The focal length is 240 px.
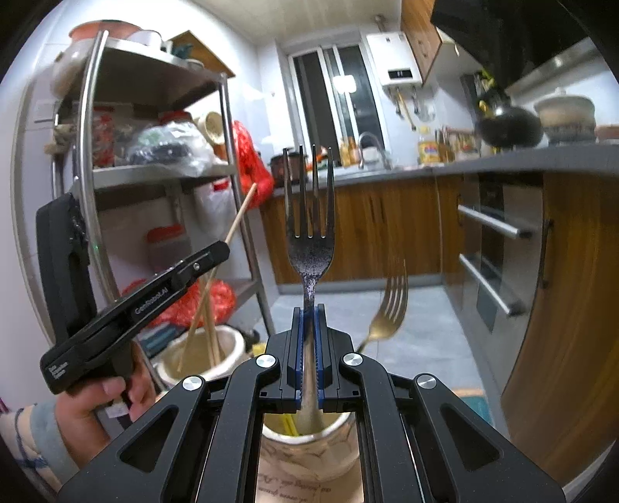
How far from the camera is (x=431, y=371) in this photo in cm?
81.5

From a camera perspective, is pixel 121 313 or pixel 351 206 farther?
pixel 351 206

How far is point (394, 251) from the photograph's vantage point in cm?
148.6

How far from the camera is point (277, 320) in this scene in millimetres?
1482

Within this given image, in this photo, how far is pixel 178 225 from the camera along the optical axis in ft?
2.63

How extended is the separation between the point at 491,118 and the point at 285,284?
5.474 feet

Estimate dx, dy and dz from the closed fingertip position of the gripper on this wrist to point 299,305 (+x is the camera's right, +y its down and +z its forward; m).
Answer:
(-0.072, 0.309, 1.500)

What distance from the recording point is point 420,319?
3.884 ft

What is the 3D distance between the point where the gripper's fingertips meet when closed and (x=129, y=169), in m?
0.51

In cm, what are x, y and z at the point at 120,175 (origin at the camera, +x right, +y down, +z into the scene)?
(-39.4, -16.8, 35.6)

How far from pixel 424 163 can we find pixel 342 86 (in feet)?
3.60

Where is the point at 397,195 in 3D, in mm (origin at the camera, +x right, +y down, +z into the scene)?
(543, -371, 1372)

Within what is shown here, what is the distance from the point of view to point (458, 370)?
2.495 feet

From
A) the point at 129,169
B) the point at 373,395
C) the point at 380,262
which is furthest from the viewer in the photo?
the point at 380,262

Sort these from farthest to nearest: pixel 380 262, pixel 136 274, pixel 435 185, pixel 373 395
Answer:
1. pixel 380 262
2. pixel 435 185
3. pixel 136 274
4. pixel 373 395

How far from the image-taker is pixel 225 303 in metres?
0.66

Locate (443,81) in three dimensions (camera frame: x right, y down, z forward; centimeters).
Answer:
(102.1, -134.1, 124.1)

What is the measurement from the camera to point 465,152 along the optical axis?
50.70 inches

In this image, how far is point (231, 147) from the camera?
743 millimetres

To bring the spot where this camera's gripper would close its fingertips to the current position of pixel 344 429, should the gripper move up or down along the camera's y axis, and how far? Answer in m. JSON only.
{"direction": "down", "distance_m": 0.085}

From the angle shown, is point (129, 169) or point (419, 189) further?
point (419, 189)

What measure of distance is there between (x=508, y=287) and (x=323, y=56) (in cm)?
245.4

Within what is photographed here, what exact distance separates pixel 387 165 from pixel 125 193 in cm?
173.2

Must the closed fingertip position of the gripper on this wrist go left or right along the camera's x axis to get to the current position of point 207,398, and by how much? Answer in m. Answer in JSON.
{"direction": "left", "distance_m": 0.036}

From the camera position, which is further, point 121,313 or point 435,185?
point 435,185

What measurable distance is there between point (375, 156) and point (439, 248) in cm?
90.8

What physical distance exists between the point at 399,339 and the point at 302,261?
44.09 inches
